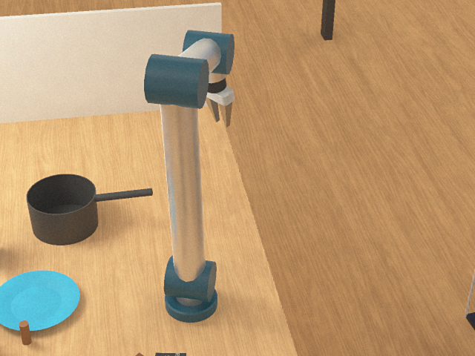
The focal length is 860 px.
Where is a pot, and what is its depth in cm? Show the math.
Position in the image: (67, 200)
Opposite edges: (29, 216), (152, 191)
Span in pixels = sqrt((152 - 29)^2 + (216 - 191)^2) = 126 px
Real span: about 35.8 cm
Distance from the camera = focal length * real span / span in pixels = 860 * 35.8 / 126 = 244.3 cm
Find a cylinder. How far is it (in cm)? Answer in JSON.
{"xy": [25, 332], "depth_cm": 213.8}
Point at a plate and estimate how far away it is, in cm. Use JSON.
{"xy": [38, 300], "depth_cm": 229.1}
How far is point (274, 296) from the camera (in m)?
2.317
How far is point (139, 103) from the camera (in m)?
3.072
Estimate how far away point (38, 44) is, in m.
2.873
